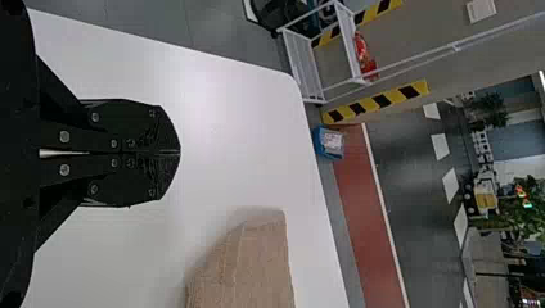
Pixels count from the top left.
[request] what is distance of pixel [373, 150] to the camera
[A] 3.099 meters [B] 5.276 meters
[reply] [A] 3.099 meters
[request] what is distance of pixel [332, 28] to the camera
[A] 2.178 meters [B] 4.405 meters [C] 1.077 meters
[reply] [A] 2.178 meters
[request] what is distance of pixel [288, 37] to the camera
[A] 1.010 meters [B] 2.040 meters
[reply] [B] 2.040 meters
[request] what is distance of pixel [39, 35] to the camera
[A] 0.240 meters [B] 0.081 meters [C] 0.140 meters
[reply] [A] 0.240 meters
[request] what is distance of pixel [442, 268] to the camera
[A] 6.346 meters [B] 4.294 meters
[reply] [B] 4.294 meters
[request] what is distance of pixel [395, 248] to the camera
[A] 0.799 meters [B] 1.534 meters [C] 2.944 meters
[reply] [C] 2.944 meters
